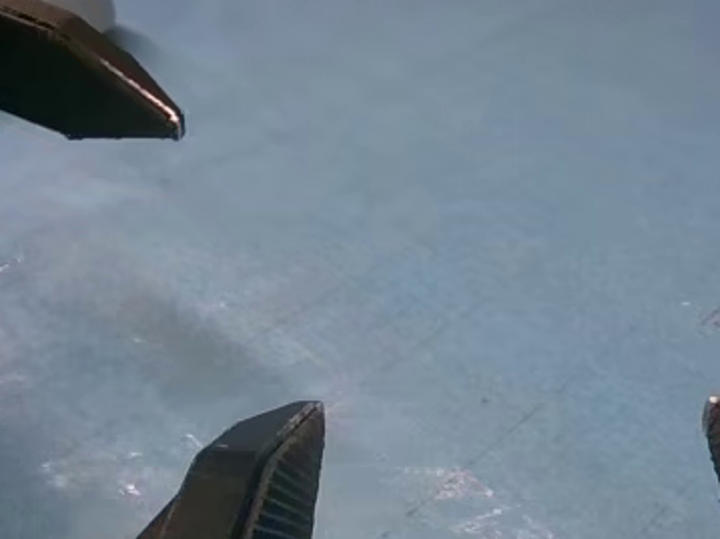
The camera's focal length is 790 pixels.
(1) Q: distance between the spot at pixel (x=255, y=347) and the spot at pixel (x=564, y=281)?
A: 10.6 centimeters
B: 20.2 centimeters
Solution: A: 10.6 centimeters
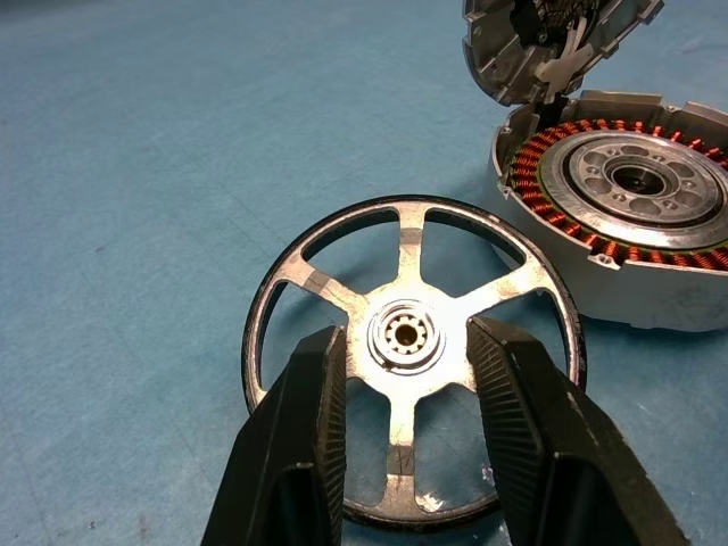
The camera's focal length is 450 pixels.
(2) Q: distance between the spot at pixel (x=516, y=115) and the spoked rotor @ (x=408, y=348)?
A: 14.9 centimeters
B: 9.5 centimeters
Solution: B: 9.5 centimeters
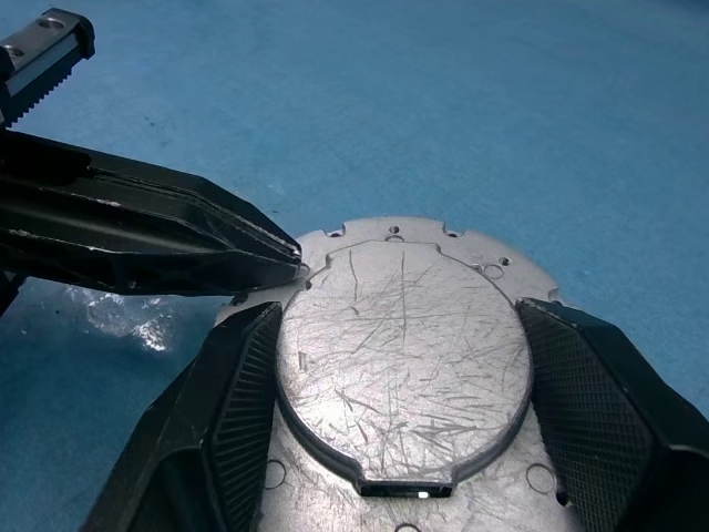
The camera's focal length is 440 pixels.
(3) Q: distance between the scratched lid @ (x=404, y=355) and the spot at pixel (x=197, y=464)?
A: 2.9 centimeters
B: 4.8 centimeters
Solution: B: 4.8 centimeters
